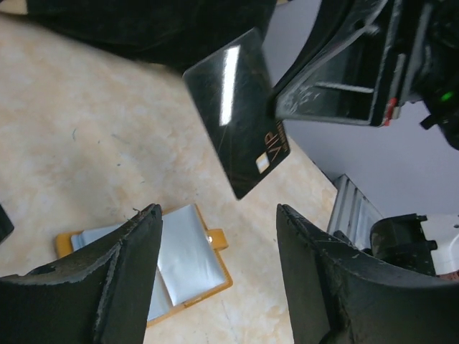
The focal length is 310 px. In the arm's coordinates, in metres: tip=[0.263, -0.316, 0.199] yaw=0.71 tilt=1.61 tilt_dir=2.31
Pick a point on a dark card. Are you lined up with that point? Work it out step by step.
Dark card: at (226, 80)
Where the gripper would land if lowered vertically: (97, 317)
Error right in the image ≈ -0.017 m, ignoring height (the point only appears right of the landing spot because of the viewpoint)
Error up in the image ≈ 0.057 m
Image right, in the arm's axes = (cos(yaw), sin(yaw)) = (cos(0.71), sin(0.71)) = (0.758, 0.652)
Image up, in the arm's axes = (-sin(yaw), cos(yaw)) = (-0.652, 0.758)
Move = error right × image right + error up × image up = -0.017 × (0.758, 0.652) + 0.057 × (-0.652, 0.758) = (-0.050, 0.032) m
New position = tip + move = (0.263, -0.316) + (-0.050, 0.032) = (0.213, -0.284) m
Distance to move = √((-0.050)² + 0.032²) = 0.059 m
Lined up (within 0.02 m)? 0.059 ≥ 0.02, so no
